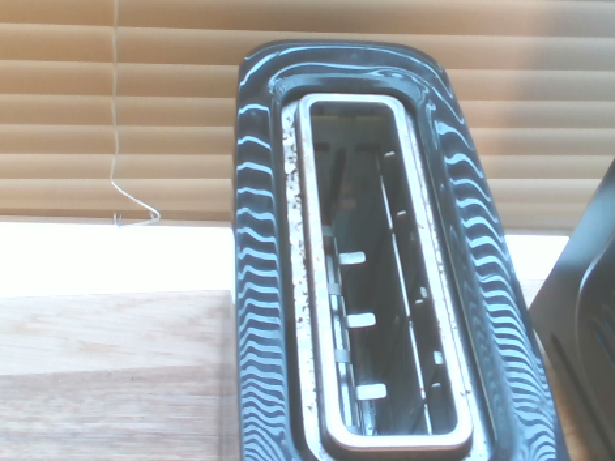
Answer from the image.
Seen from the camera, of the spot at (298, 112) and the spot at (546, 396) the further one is the spot at (298, 112).
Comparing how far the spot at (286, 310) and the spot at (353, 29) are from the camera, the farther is the spot at (353, 29).
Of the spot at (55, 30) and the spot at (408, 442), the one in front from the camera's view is the spot at (408, 442).
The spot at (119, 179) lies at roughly 41.1 cm from the camera.
